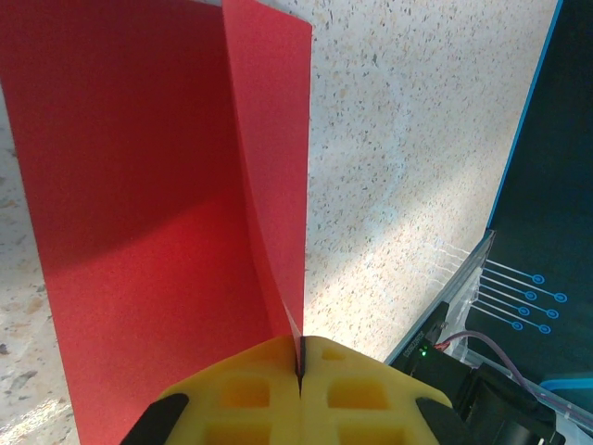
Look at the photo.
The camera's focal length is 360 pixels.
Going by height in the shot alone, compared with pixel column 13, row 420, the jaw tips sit higher.
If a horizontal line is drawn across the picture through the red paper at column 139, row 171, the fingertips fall below it.
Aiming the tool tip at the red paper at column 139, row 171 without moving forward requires 4.5 cm to the left and 4.0 cm up.
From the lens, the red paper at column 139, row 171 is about 9.9 cm away.
